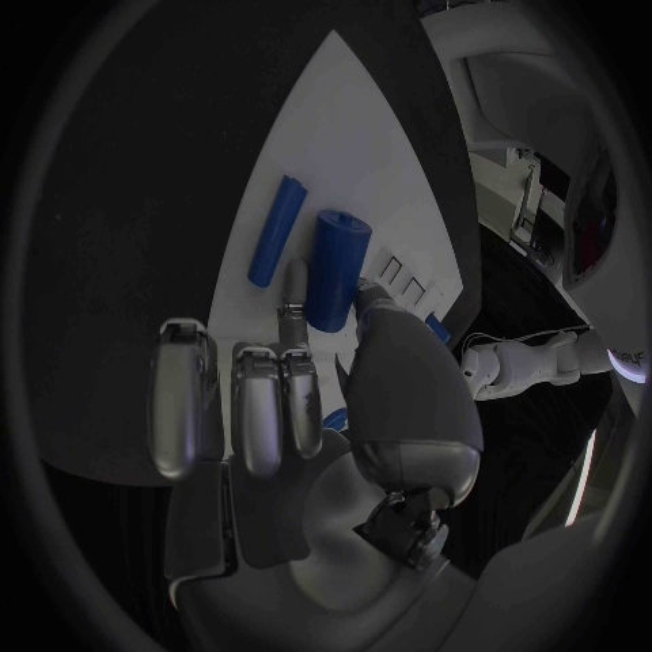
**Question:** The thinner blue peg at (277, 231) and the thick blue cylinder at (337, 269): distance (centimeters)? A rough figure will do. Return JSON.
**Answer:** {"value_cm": 4}

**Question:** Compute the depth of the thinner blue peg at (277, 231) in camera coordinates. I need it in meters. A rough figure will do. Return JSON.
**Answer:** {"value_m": 0.09}

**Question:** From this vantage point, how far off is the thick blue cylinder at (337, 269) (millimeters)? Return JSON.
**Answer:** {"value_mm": 104}

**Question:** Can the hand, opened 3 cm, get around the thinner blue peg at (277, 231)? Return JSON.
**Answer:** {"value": true}

